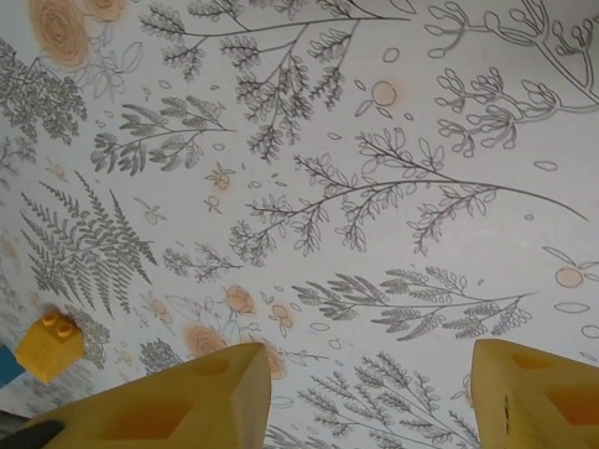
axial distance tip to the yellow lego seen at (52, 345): 19.4 cm
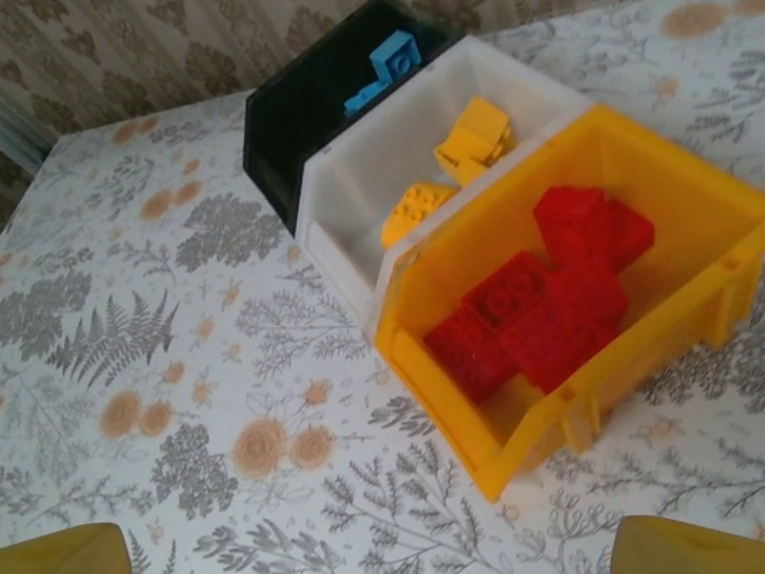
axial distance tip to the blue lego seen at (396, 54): 41.1 cm
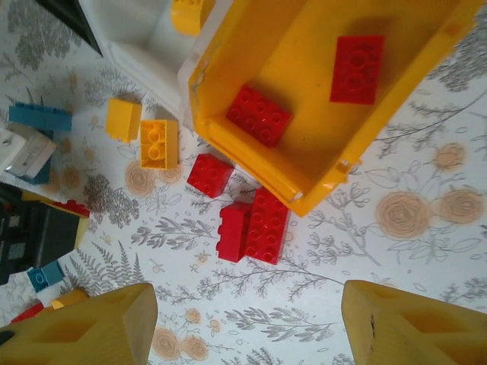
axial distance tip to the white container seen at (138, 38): 24.9 cm
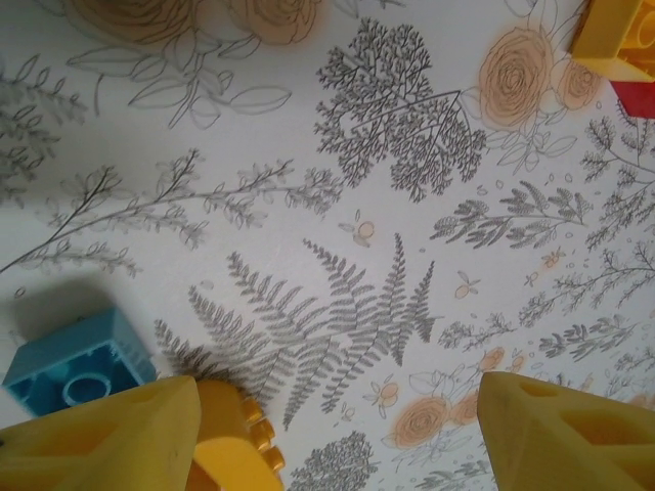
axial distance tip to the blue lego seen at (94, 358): 2.9 cm
